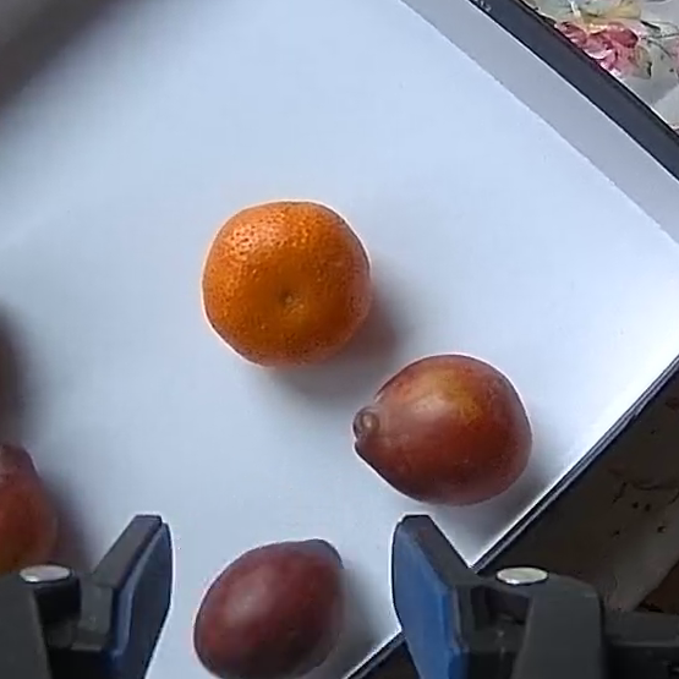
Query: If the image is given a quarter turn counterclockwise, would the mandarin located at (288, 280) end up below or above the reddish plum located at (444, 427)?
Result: below
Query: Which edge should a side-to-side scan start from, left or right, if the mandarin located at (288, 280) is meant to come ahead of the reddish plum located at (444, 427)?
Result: left
